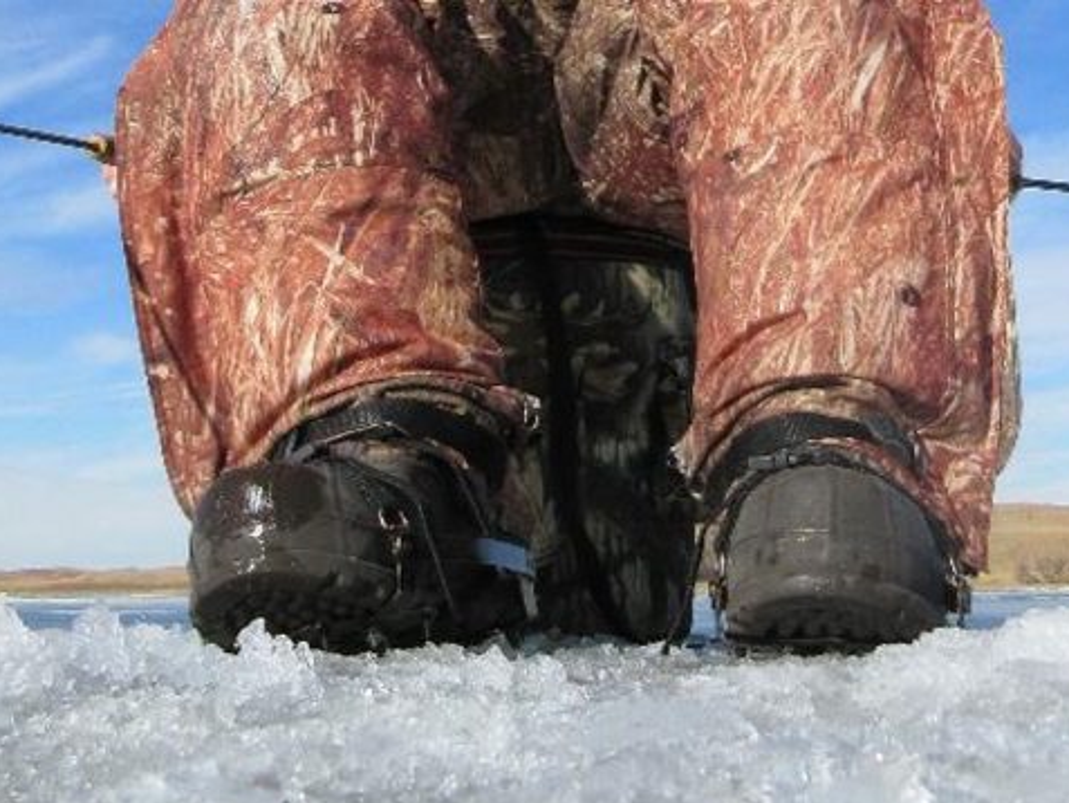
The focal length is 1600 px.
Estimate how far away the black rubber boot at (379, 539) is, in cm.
135.8
